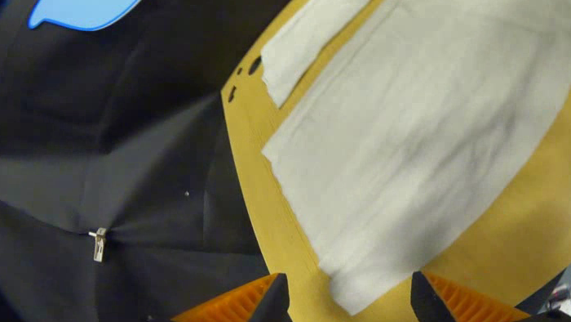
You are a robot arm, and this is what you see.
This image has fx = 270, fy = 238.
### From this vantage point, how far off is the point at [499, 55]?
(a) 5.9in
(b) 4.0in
a

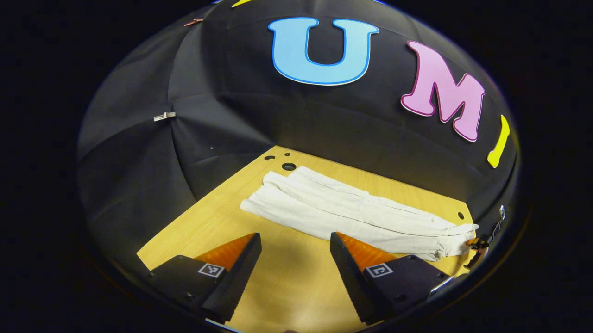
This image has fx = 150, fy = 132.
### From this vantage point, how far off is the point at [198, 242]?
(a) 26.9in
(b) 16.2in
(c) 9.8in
c

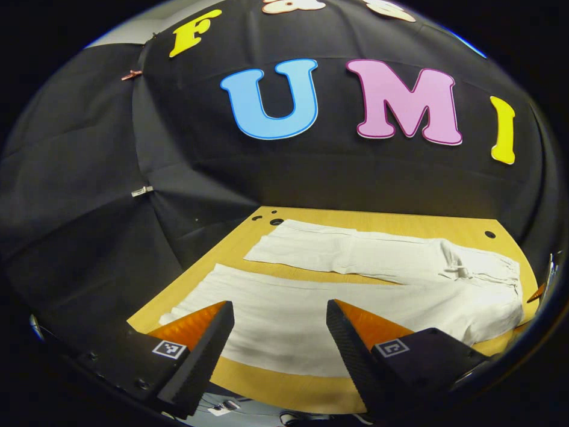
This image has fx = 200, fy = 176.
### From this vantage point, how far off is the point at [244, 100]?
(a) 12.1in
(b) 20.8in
b

